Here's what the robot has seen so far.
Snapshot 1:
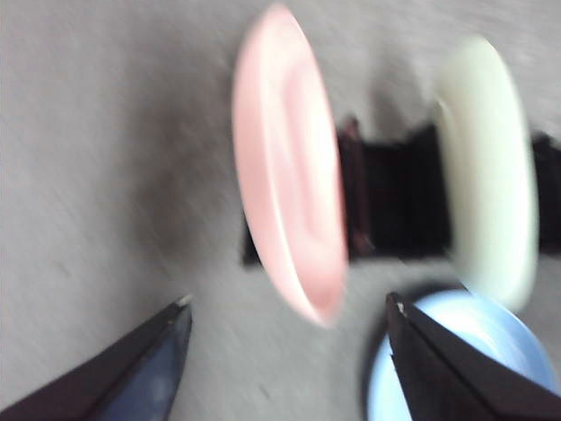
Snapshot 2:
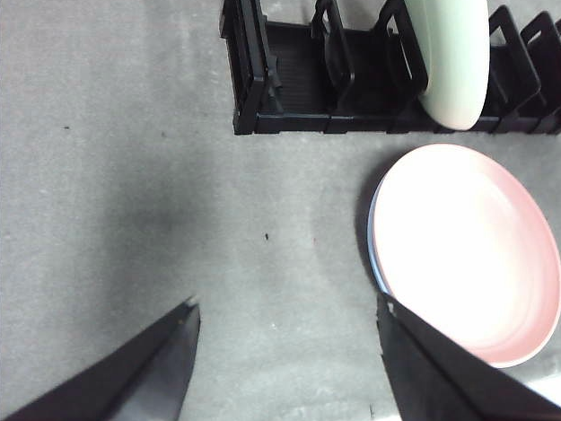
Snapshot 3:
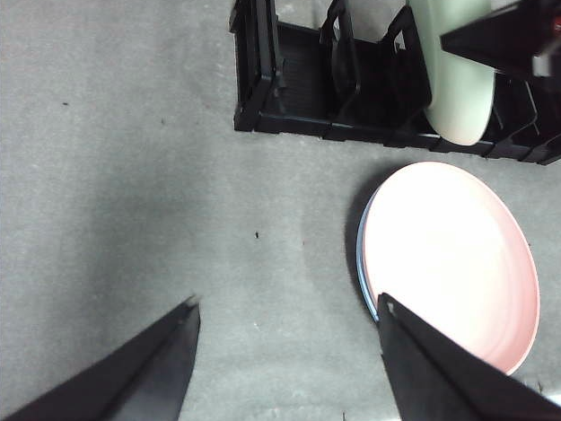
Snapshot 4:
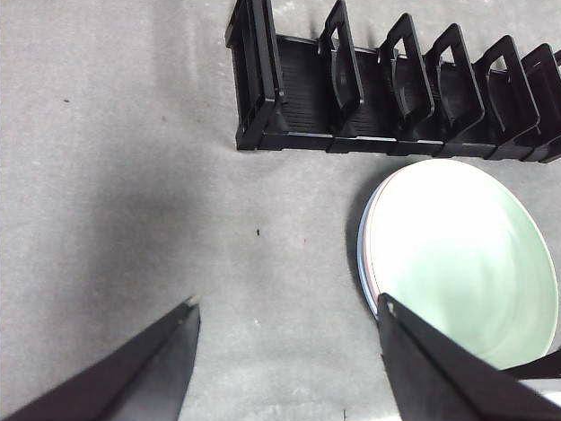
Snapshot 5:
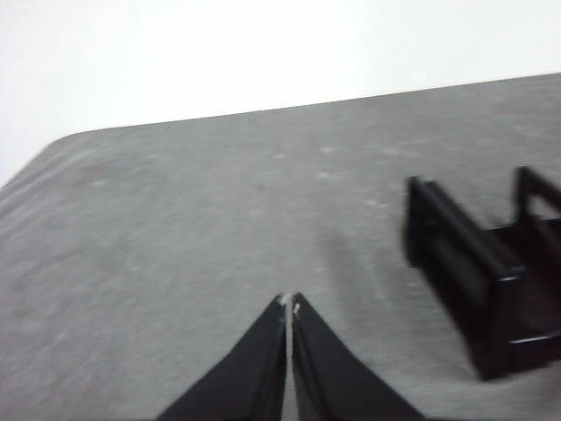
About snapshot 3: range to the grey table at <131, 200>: 31.5cm
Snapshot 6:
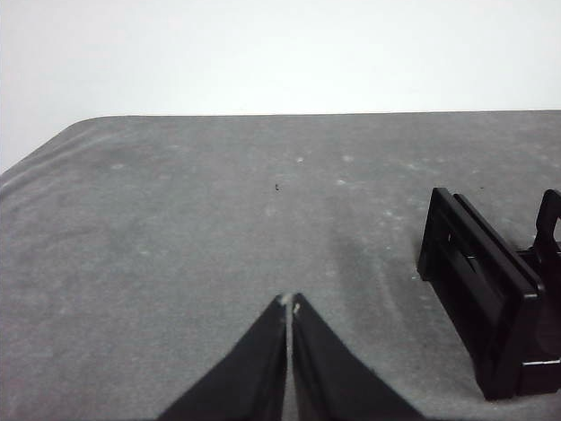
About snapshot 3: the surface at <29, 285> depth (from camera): 27.4cm
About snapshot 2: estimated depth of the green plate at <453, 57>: 29.7cm
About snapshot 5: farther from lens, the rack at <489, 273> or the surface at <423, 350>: the surface at <423, 350>
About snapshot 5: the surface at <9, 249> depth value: 42.8cm
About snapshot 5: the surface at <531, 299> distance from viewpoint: 28.2cm
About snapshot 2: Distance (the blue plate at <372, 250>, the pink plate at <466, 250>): 11.0cm
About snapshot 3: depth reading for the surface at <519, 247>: 40.7cm
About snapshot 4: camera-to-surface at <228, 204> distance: 34.0cm
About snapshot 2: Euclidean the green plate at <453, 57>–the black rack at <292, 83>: 14.8cm
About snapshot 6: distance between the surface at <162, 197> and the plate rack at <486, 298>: 34.6cm
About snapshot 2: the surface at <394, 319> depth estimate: 10.2cm
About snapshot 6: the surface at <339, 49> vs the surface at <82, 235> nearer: the surface at <82, 235>
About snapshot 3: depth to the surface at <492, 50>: 27.6cm
